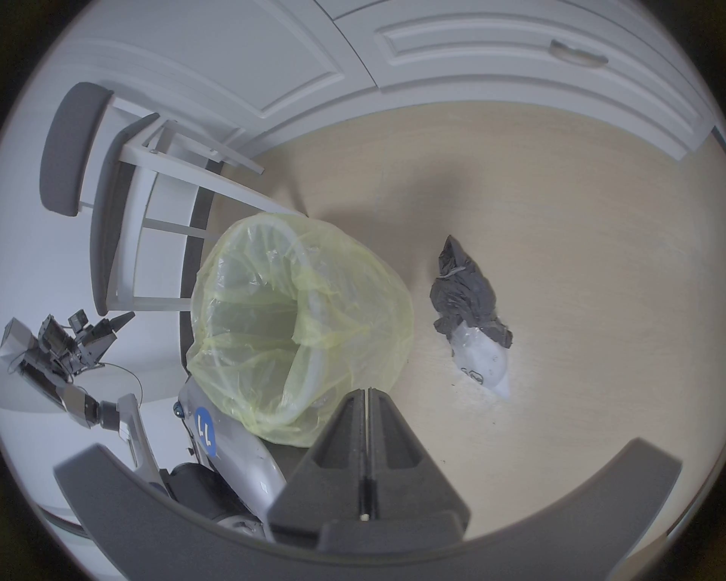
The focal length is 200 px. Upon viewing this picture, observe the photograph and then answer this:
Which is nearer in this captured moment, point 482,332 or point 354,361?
point 354,361

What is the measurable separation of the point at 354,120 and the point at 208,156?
2.217ft

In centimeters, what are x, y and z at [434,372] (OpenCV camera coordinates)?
(12.9, 14.7, 32.4)

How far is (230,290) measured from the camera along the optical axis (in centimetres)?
22.1

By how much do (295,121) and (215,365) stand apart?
0.648m

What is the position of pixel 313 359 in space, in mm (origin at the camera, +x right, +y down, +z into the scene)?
(-33, 46, 125)

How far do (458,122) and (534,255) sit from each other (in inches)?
12.32

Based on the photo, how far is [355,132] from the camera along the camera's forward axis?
427 mm

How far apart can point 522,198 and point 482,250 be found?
0.121m

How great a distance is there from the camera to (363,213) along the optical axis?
1.329ft

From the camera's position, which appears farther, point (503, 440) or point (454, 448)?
point (454, 448)

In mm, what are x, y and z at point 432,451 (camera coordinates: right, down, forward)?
(138, 320, 311)

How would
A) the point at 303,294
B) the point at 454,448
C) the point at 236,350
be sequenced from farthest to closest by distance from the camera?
1. the point at 454,448
2. the point at 236,350
3. the point at 303,294

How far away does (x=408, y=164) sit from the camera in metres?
0.359

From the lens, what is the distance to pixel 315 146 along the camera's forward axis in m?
0.491

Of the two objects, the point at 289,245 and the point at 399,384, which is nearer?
the point at 289,245

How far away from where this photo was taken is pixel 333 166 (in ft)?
1.484

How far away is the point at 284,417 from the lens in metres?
0.134

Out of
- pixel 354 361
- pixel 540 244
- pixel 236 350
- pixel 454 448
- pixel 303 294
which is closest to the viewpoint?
pixel 303 294

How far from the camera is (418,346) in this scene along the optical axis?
0.341m

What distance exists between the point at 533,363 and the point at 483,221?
251mm

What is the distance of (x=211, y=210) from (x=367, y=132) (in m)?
0.927

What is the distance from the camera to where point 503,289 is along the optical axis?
0.276 metres
